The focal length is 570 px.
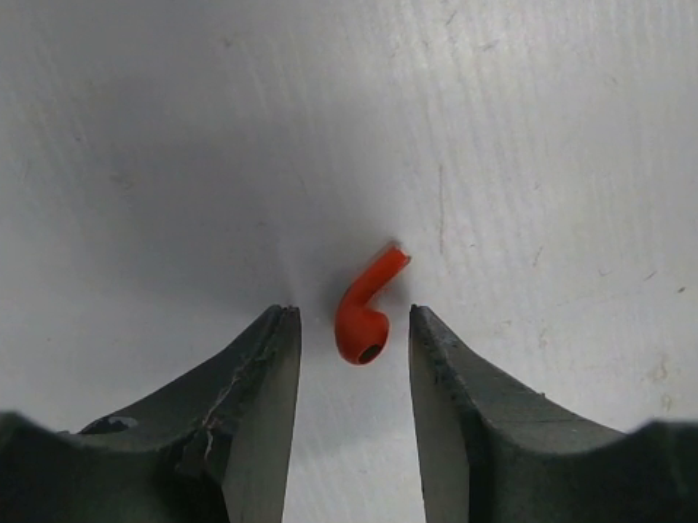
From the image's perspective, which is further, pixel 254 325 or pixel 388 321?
pixel 388 321

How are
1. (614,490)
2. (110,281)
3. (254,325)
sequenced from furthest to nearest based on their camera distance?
(110,281) → (254,325) → (614,490)

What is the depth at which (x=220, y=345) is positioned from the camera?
15.6 cm

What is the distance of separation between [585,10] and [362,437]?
0.427 feet

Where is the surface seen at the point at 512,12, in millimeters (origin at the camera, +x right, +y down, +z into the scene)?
(38, -58, 130)

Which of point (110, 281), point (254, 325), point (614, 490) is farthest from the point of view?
point (110, 281)

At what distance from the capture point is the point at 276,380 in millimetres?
112

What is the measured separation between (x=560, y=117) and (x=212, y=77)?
0.09 metres

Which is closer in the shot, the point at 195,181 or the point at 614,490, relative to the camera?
the point at 614,490

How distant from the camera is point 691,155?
149mm

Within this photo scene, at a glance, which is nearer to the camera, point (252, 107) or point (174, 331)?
point (252, 107)

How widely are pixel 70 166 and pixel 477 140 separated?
0.10m

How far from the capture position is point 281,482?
123mm

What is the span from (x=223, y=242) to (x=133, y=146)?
0.103 ft

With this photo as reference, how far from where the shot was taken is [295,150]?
137mm

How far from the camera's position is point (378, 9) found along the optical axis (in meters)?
0.13

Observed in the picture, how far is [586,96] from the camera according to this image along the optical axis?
140mm

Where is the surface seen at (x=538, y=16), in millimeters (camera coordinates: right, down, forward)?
(44, -57, 131)

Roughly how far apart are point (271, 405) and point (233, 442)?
0.03 m

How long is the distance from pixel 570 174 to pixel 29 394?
0.16 m

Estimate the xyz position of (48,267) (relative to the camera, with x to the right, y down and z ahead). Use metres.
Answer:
(-0.075, 0.001, 0.142)

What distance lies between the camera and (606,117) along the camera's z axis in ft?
0.47

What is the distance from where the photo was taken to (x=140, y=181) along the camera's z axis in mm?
136
